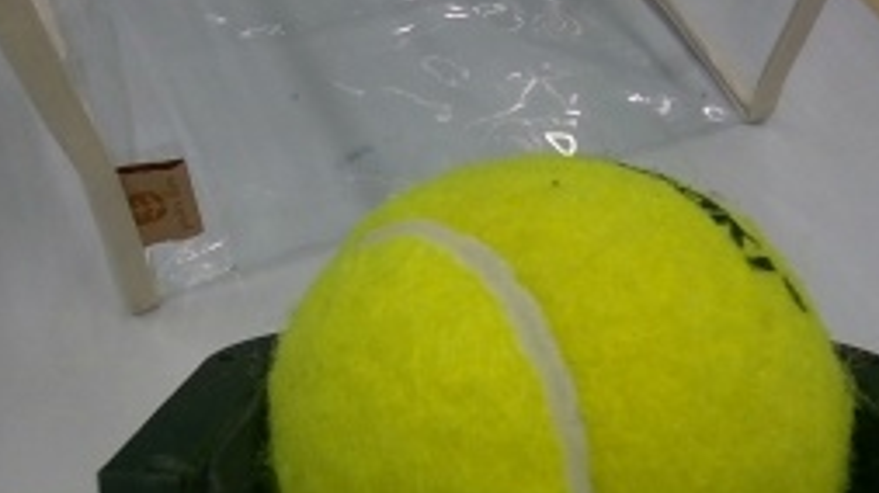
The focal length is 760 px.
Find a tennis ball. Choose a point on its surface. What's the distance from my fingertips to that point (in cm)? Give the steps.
Where the fingertips would meet: at (537, 382), depth ≈ 11.2 cm
Tennis ball: at (564, 404), depth ≈ 6.2 cm
Ahead = object depth − fingertip depth = 6.2 − 11.2 = -5.0 cm
Right of the fingertips ≈ -0.2 cm
Down from the fingertips ≈ -0.1 cm
Straight-line distance = √(ahead² + right² + down²) = √((-5.0)² + (-0.2)² + (-0.1)²) = 5.0 cm
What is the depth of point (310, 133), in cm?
28.1
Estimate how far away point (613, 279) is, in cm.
6.6
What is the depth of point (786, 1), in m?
0.263
